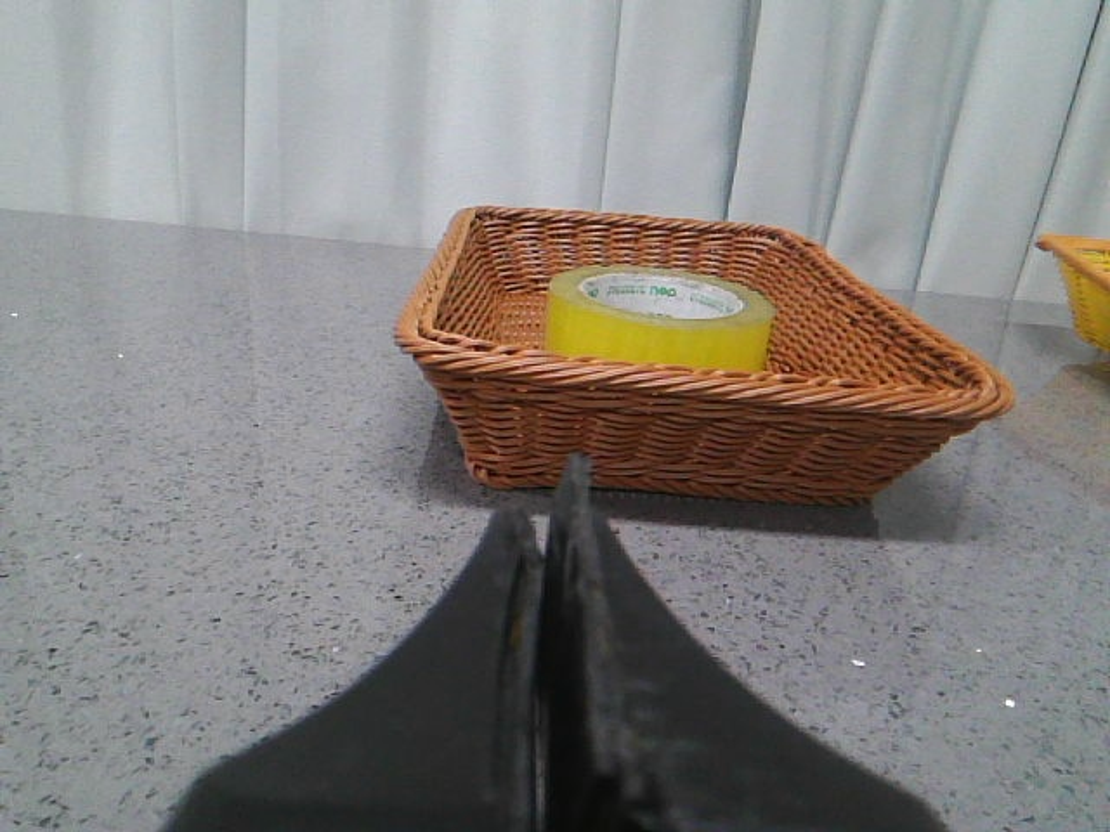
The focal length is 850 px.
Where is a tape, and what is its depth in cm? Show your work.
Pixel: (621, 312)
Opposite edges: (549, 307), (770, 325)
Size in pixels = √((770 − 549)² + (325 − 307)²) = 222 px
Real size ≈ 10.4 cm
Depth = focal length × real size / size in pixels = 850 × 10.4 / 222 = 39.8 cm
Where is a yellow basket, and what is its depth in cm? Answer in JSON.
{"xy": [1084, 255], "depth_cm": 60.4}
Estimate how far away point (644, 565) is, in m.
0.308
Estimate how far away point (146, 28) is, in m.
0.708
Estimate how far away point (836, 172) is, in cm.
77.2
